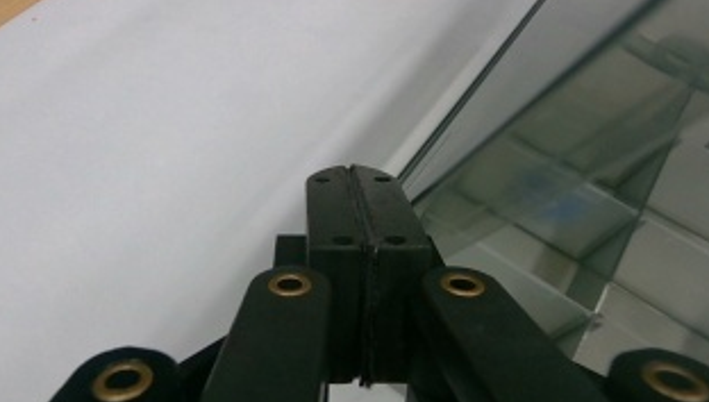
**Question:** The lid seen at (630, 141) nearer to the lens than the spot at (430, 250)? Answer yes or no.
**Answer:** no

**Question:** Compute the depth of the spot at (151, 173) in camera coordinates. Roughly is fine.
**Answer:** It's 22 centimeters away.

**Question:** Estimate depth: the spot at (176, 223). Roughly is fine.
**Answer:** The camera is 21 centimeters from the spot at (176, 223).

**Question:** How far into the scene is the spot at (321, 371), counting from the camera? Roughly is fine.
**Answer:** 6 centimeters, roughly.

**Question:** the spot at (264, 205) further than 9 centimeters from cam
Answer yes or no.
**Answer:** yes

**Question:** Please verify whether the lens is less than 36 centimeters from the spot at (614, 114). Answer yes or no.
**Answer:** yes

